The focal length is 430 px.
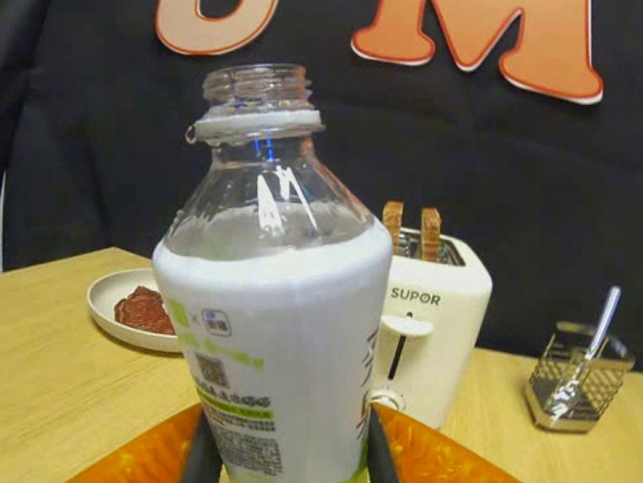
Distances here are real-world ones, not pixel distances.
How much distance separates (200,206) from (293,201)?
21mm

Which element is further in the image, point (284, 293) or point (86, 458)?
point (86, 458)

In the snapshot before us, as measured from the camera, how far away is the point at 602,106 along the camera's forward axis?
44.6 cm

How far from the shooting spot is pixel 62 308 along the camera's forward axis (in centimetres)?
43.3

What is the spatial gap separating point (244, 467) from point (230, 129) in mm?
105

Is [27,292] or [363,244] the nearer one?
[363,244]

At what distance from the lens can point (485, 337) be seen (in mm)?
540

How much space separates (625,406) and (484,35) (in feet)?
1.793

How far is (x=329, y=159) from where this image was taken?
576 mm

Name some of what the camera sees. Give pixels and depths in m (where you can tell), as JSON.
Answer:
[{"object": "wire holder", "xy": [577, 380]}, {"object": "white plate", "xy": [104, 303]}, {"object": "bottle", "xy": [273, 335], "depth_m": 0.085}, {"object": "white toaster", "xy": [434, 328], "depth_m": 0.278}]

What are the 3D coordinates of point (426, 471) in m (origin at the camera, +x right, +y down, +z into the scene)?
(0.029, 0.070, 0.099)

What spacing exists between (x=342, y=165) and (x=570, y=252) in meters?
0.328

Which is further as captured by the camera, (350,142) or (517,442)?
(350,142)

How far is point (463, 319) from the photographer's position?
277 millimetres

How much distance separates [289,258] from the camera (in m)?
0.084

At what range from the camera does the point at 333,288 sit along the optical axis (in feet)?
0.278

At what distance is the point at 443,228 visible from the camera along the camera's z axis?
539 mm

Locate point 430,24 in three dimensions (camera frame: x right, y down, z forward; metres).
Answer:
(0.150, -0.329, 0.501)
